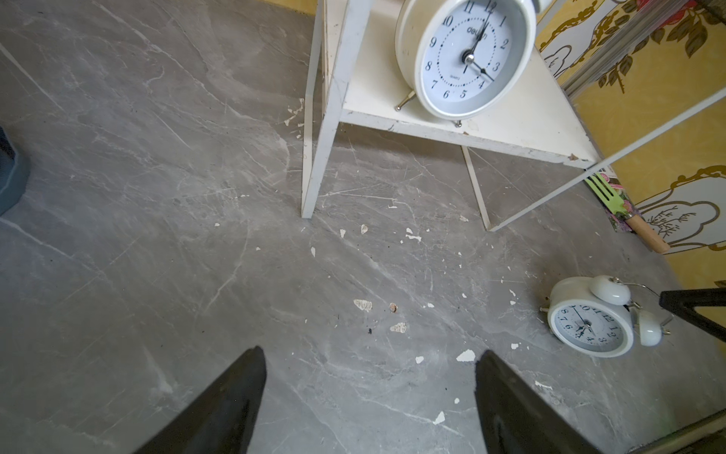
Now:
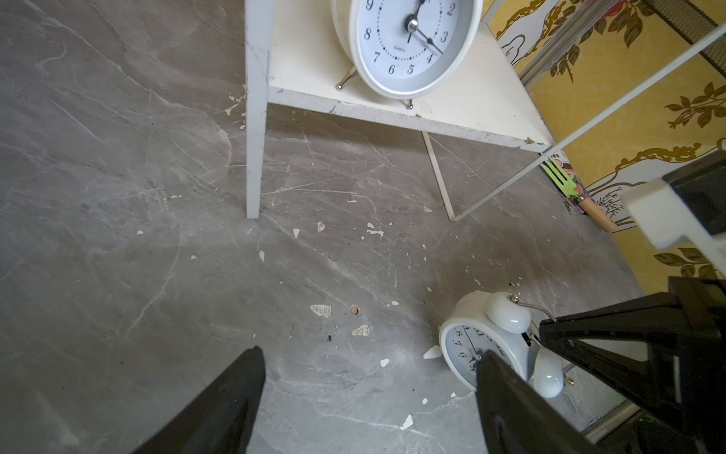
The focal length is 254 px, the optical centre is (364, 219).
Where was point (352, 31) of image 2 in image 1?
[417, 65]
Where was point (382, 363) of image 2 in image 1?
[417, 360]
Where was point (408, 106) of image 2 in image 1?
[457, 124]
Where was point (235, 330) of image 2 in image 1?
[290, 314]
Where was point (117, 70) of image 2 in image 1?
[200, 87]
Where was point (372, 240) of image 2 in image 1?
[410, 244]
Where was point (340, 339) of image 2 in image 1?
[379, 333]
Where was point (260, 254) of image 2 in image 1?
[311, 250]
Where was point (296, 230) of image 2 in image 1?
[342, 231]
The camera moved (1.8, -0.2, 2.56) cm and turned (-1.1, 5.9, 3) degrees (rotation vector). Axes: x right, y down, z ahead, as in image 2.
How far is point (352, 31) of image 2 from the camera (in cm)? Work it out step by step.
Same point in image 1: (417, 65)
Lens distortion: small, but non-square pixels can throw off triangulation
Estimated depth ~ 13.1 cm
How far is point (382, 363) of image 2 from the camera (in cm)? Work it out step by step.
Same point in image 1: (417, 360)
Lens distortion: small, but non-square pixels can throw off triangulation
Estimated depth ~ 26.3 cm
